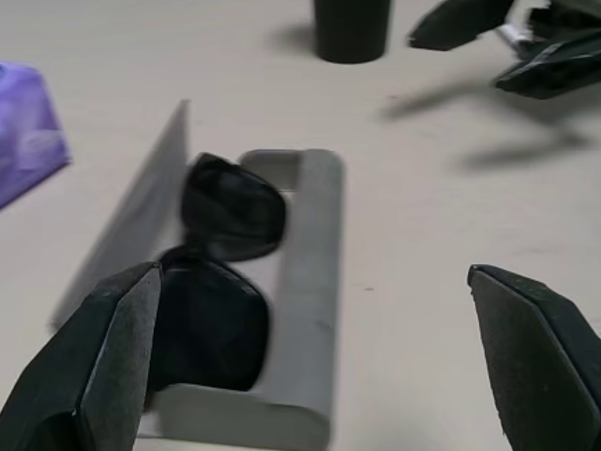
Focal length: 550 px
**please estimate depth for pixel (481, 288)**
Roughly 11.5 centimeters from the viewpoint.

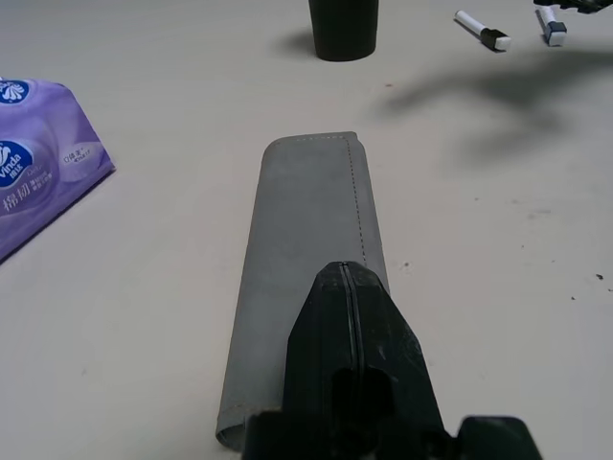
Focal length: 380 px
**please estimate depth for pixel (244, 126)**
Roughly 28.2 centimeters from the viewpoint.

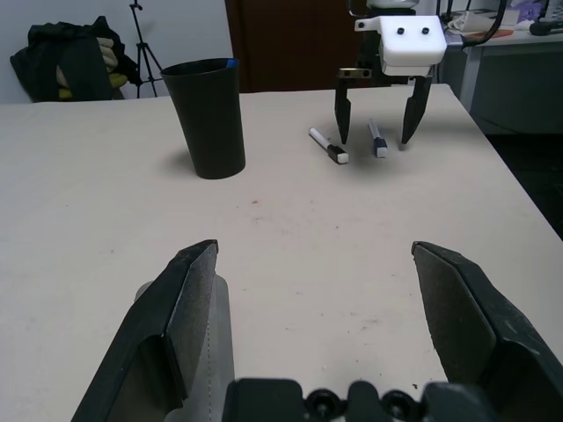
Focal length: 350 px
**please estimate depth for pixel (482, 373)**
Roughly 7.6 centimeters from the viewpoint.

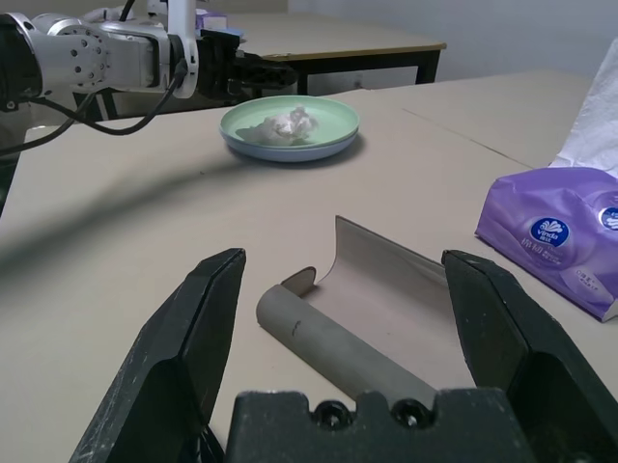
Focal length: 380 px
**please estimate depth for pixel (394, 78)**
Roughly 186.9 centimeters from the viewpoint.

